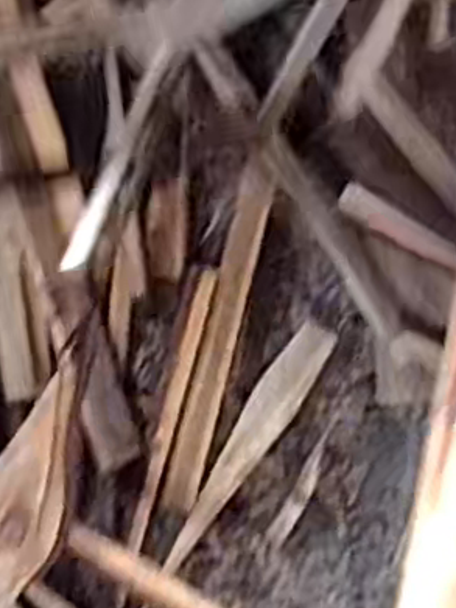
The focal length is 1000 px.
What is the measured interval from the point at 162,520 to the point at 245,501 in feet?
0.242

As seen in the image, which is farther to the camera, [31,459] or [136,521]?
[136,521]

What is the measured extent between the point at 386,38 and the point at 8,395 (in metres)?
0.435

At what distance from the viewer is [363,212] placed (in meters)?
0.813

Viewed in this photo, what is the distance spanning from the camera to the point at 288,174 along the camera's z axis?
0.811 m

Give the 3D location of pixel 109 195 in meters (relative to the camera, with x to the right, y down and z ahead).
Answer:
(-0.069, -0.063, 0.585)

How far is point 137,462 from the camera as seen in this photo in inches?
33.72

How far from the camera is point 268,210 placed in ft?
2.783

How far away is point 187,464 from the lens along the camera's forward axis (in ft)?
2.820

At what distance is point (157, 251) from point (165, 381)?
11.2cm

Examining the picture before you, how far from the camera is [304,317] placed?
86.8 cm

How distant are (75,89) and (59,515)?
339mm

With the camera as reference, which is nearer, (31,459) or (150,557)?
(31,459)

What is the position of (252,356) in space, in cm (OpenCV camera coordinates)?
(2.1, 4.6, 86.3)

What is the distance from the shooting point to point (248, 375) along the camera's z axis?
862 mm

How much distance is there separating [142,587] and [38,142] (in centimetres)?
36.8

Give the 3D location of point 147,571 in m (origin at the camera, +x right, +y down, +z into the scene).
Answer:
(-0.066, 0.218, 0.804)

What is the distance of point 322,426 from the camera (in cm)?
86.2

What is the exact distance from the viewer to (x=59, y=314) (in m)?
0.830

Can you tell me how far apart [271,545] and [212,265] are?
0.251m
